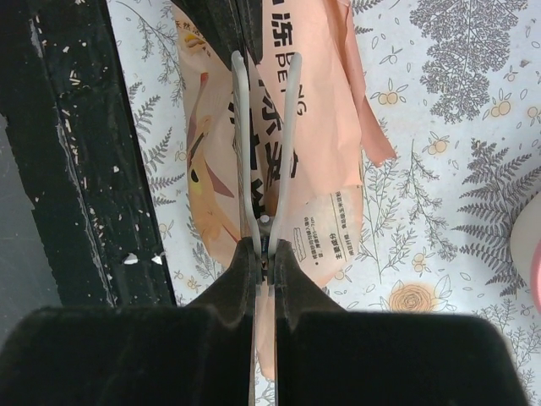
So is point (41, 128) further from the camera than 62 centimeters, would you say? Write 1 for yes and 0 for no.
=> 0
